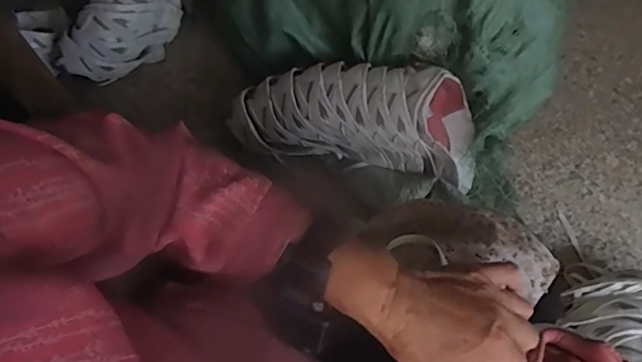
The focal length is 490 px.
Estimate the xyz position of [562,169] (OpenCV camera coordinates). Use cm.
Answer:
(47.6, -2.2, 96.8)

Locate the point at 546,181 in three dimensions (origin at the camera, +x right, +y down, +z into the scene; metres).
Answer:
(0.439, 0.001, 0.958)

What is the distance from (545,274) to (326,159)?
57.7 centimetres

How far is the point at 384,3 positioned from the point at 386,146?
0.246 m

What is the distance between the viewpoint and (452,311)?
333mm

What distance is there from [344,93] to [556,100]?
484 mm

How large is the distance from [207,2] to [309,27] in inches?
12.77

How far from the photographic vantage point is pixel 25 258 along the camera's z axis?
0.820 ft

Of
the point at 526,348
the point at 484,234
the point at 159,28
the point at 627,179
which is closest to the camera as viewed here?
the point at 526,348

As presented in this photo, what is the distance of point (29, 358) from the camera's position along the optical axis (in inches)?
9.11

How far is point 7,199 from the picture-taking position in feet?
0.825

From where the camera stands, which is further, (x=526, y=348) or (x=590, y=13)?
(x=590, y=13)

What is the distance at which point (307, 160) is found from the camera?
37.93 inches

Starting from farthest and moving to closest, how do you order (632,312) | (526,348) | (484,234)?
(632,312)
(484,234)
(526,348)

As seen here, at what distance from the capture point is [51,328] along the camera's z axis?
240 mm

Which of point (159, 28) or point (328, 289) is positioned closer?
point (328, 289)

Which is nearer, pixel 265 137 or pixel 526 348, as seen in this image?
pixel 526 348

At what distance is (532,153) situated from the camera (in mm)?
982

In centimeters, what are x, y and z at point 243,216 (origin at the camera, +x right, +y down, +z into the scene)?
(-5.2, 2.4, 33.2)

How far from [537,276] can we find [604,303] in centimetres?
41.1

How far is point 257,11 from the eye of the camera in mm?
963

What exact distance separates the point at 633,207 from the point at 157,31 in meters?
1.025

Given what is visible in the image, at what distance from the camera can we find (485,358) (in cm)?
33.0
